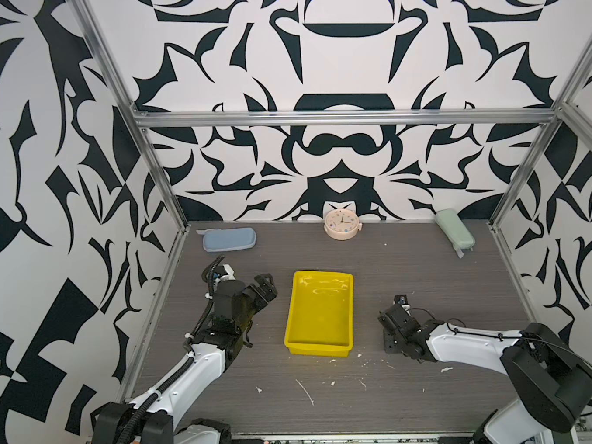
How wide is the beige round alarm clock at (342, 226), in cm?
13.0
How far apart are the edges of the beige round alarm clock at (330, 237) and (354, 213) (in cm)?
13.5
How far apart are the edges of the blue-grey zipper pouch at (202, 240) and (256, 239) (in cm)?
19.0
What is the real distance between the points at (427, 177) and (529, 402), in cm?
82.1
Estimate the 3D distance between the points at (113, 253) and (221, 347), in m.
0.498
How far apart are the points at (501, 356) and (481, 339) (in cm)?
7.0
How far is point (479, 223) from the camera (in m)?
1.254
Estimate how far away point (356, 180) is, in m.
1.148
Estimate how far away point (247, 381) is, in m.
0.874
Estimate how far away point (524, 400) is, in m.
0.486
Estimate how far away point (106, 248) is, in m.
0.865
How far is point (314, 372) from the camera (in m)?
0.887
